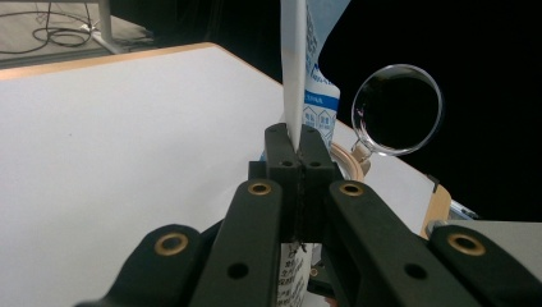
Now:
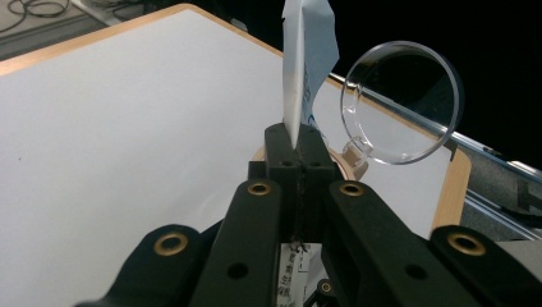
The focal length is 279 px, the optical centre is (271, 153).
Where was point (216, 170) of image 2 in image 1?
[234, 168]
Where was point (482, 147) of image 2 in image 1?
[461, 209]
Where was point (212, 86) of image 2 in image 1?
[233, 105]
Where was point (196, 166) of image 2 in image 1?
[217, 162]
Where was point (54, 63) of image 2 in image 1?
[100, 67]
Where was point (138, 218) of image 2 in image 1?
[166, 194]
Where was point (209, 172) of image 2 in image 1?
[228, 168]
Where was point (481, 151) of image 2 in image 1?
[459, 212]
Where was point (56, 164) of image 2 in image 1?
[97, 142]
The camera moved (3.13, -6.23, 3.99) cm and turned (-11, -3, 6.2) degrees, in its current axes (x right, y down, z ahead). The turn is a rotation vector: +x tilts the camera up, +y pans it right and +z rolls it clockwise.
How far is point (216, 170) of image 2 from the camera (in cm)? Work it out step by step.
Same point in image 1: (234, 168)
Lens distortion: small
With the camera's turn undone = (234, 168) rotated by (11, 3, -6.2) degrees = (248, 117)
Shift in y = 117 - 170 = -53 px
Pixels from centre = 117 - 153 = -36 px
Depth = (focal length * move down - pixels from centre * move ahead) / shift = (279 * (-6.23) - (-36) * 3.99) / (-53) = (-1738.17 - (-143.64)) / (-53) = -1594.53 / (-53) = 30.1 cm
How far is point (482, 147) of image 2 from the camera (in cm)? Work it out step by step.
Same point in image 1: (461, 209)
Lens distortion: small
With the camera's turn undone = (461, 209) rotated by (11, 3, -6.2) degrees = (483, 134)
Shift in y = 134 - 147 = -13 px
Pixels from centre = 134 - 153 = -19 px
Depth = (focal length * move down - pixels from centre * move ahead) / shift = (279 * (-6.23) - (-19) * 3.99) / (-13) = (-1738.17 - (-75.81)) / (-13) = -1662.36 / (-13) = 127.9 cm
